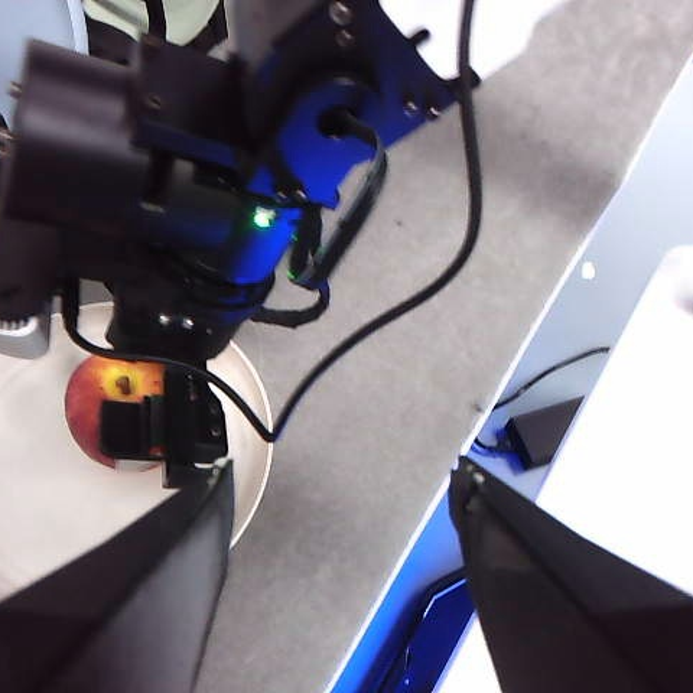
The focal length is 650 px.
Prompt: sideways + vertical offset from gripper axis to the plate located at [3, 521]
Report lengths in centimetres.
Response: 20.2 cm left / 16.2 cm down.

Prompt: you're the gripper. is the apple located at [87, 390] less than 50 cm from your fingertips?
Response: Yes.

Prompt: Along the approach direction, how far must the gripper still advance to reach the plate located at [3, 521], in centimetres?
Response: About 21.6 cm.

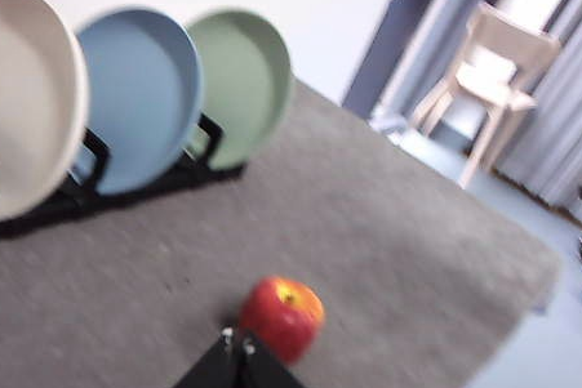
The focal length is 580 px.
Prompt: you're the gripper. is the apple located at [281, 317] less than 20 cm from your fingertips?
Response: No.

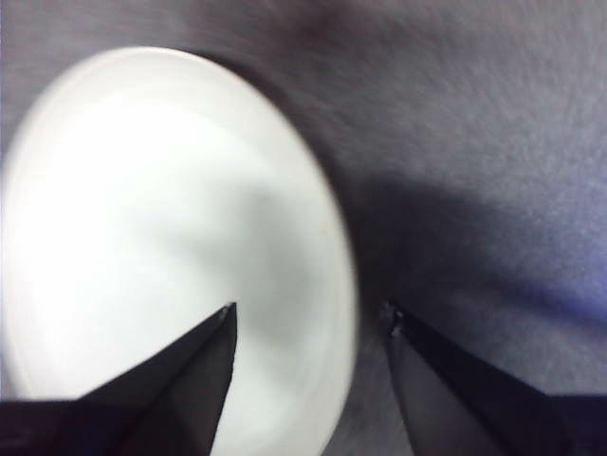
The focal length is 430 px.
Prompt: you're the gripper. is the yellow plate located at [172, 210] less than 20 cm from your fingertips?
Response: Yes.

